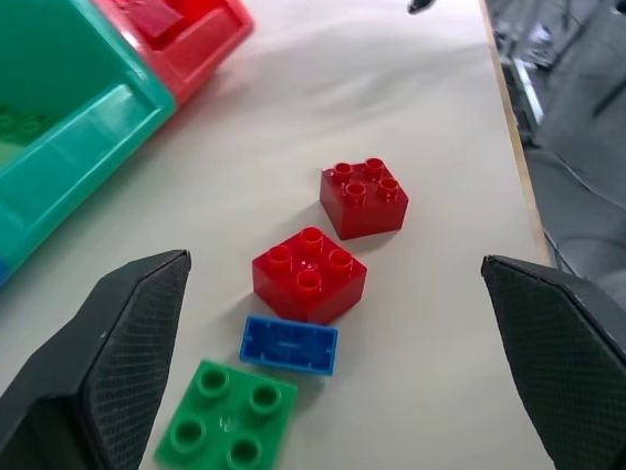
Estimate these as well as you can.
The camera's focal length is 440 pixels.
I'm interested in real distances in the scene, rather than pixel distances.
Please give distance of the spot at pixel (472, 76) from the spot at pixel (100, 134). Roughly is fine.
~10 inches
Please give distance of the spot at pixel (118, 200) from the spot at pixel (407, 306). Roughly is fine.
~6 inches
Please give distance of the spot at pixel (337, 348) from the spot at pixel (334, 136). Roughly is fine.
~6 inches
More than 4 inches between the camera and the spot at pixel (118, 200)?
yes
How far away from the viewer does the spot at pixel (311, 79) sit? Roughly is fine.
~12 inches
From where this photo was taken, how far away is the spot at pixel (100, 134)? Roughly is fine.
~8 inches
